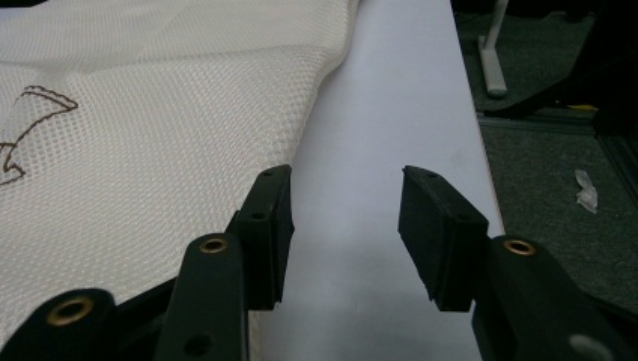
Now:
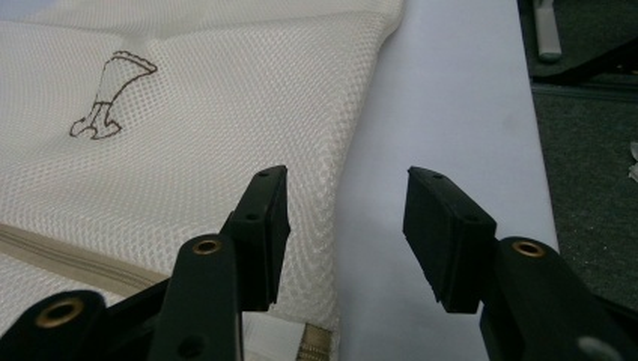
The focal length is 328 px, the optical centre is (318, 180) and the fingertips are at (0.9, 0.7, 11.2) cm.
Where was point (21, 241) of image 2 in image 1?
out of view
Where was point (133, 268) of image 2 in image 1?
out of view
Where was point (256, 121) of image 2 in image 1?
[181, 163]
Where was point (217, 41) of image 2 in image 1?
[145, 75]
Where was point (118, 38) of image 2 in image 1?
[33, 72]
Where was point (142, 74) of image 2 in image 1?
[57, 111]
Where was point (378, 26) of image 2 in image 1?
[317, 59]
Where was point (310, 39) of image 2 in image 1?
[243, 74]
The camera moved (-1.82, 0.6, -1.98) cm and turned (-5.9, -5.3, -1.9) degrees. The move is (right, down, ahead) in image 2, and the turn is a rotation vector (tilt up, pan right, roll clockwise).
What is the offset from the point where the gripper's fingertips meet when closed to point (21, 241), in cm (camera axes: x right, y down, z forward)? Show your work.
In image 1: out of view, so can't triangulate
Depth by eye ~ 16.7 cm
Right of the camera = (x - centre x) * depth / focal length = (21 - 318) * 16.7 / 328 = -15.1 cm
Down from the camera = (y - centre y) * depth / focal length = (241 - 180) * 16.7 / 328 = 3.1 cm
From the fingertips = (right, down, depth) - fingertips = (-15.1, 3.1, 16.7) - (0.9, 0.7, 11.2) = (-16.0, 2.4, 5.5) cm
Would the fingertips close on that exact spot? no
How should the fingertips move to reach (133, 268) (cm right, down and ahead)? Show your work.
In image 1: out of view, so can't triangulate
Depth by eye ~ 14.5 cm
Right of the camera = (x - centre x) * depth / focal length = (133 - 318) * 14.5 / 328 = -8.2 cm
Down from the camera = (y - centre y) * depth / focal length = (268 - 180) * 14.5 / 328 = 3.9 cm
From the fingertips = (right, down, depth) - fingertips = (-8.2, 3.9, 14.5) - (0.9, 0.7, 11.2) = (-9.1, 3.2, 3.3) cm
Would the fingertips close on that exact spot? no
